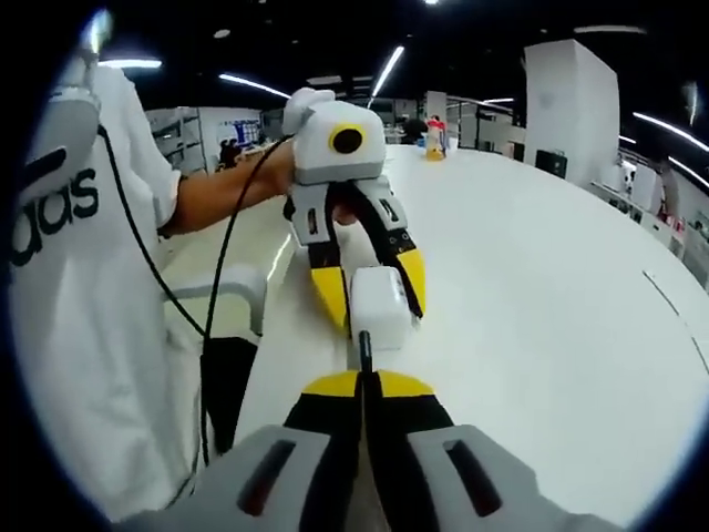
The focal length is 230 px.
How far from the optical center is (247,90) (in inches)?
162.24

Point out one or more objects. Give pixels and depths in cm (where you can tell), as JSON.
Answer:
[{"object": "adapter", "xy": [382, 310], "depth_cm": 13.6}, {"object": "white chair", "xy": [227, 290], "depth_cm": 35.2}, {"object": "black Type-C cable plug", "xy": [362, 350]}]

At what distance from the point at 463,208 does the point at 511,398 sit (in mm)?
332

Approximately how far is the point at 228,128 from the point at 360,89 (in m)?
3.881

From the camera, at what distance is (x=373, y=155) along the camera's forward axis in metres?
0.172

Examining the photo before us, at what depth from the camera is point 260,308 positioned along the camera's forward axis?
0.376 m

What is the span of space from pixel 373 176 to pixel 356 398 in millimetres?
179

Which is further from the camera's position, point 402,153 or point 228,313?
point 402,153

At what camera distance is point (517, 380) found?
0.386 feet

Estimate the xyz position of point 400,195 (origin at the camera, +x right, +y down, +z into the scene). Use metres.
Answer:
(0.064, -0.145, 0.433)

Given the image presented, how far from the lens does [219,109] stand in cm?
408.8

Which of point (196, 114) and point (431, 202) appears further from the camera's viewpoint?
point (196, 114)

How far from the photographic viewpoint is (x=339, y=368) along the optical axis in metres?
0.139

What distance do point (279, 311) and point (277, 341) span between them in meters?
0.032

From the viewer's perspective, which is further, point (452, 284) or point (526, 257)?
point (526, 257)

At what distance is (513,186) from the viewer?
555 millimetres

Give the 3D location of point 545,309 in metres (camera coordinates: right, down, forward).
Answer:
(0.163, 0.036, 0.166)

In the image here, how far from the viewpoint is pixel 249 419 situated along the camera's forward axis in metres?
0.104
